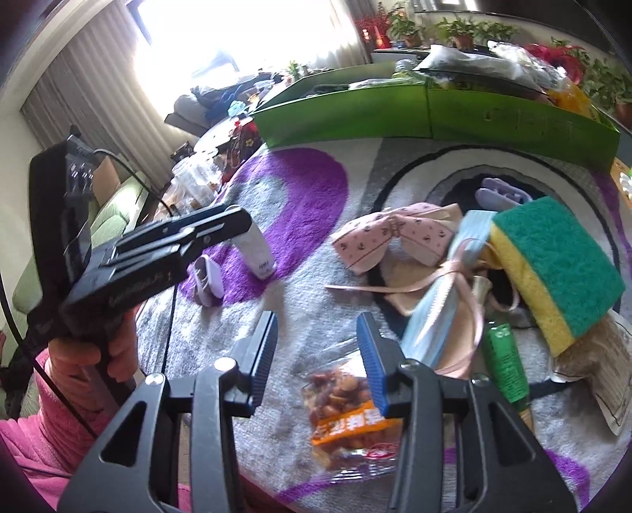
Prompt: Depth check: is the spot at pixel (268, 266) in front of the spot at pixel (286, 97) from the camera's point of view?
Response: Yes.

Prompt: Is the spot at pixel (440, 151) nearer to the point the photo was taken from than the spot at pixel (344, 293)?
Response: No.

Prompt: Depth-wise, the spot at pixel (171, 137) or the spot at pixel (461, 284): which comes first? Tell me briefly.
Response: Going with the spot at pixel (461, 284).

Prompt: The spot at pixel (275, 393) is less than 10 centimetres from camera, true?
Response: No.

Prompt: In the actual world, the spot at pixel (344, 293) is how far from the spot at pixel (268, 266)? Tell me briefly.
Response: approx 6.8 centimetres

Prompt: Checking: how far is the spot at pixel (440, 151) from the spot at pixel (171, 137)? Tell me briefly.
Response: Roughly 253.3 centimetres in a straight line.

